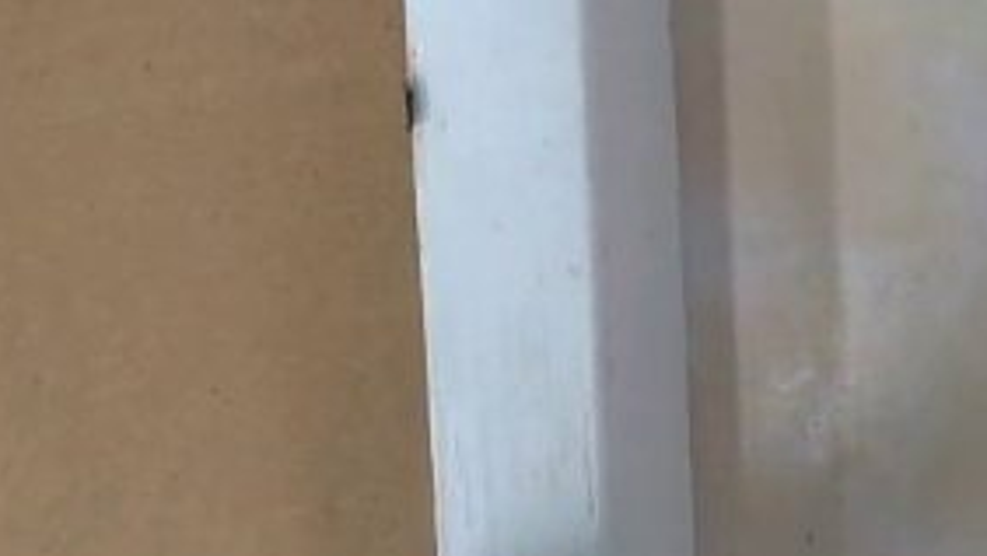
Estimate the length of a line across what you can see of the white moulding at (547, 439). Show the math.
Physical span ≈ 2.6 cm
Endpoints: (436, 444), (688, 433)
Apparent span = sqrt((688 - 436)^2 + (444 - 433)^2) = 252 px
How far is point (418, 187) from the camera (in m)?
0.14
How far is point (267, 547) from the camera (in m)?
0.17
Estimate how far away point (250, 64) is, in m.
0.16
